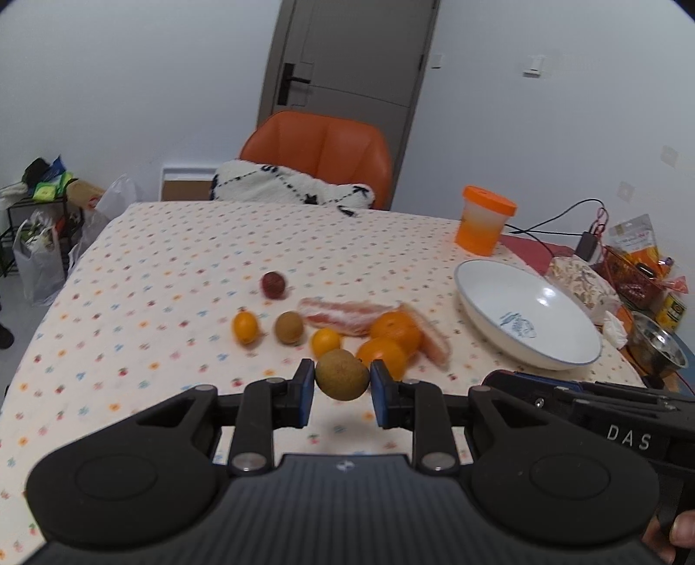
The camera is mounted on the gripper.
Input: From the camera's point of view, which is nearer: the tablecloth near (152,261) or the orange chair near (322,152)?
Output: tablecloth
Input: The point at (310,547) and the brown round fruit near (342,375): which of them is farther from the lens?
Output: brown round fruit near (342,375)
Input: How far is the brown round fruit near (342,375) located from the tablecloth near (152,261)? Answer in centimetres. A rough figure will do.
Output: 29
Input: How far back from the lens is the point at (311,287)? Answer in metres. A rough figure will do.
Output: 0.34
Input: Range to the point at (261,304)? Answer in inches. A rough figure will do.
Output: 12
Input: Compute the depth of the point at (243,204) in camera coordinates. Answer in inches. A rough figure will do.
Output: 20
